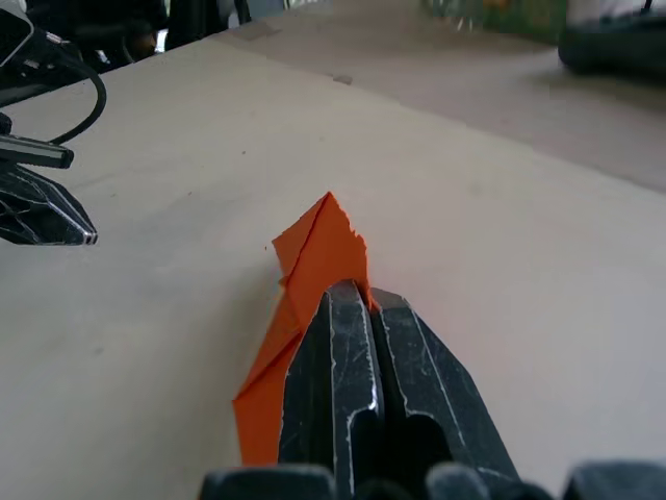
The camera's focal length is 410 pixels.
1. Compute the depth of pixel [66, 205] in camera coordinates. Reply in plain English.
Pixel [66, 205] sits about 18.1cm away.
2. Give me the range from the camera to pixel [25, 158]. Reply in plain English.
It's roughly 18.5cm from the lens.
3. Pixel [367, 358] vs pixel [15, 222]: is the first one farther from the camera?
No
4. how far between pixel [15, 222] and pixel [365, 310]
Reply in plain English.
Close to 17.6cm.
